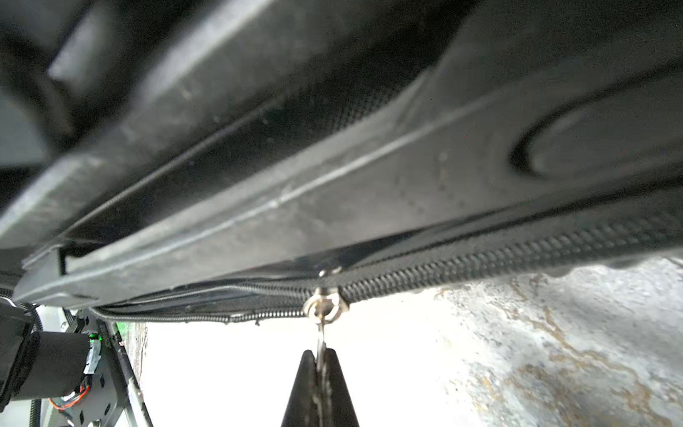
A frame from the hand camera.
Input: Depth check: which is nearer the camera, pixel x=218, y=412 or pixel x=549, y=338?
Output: pixel x=549, y=338
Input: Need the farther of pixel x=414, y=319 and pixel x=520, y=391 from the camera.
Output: pixel x=414, y=319
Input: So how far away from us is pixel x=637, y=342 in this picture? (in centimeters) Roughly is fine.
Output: 13
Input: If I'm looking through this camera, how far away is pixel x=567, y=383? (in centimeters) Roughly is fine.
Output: 13
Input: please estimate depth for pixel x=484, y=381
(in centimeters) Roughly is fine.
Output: 15
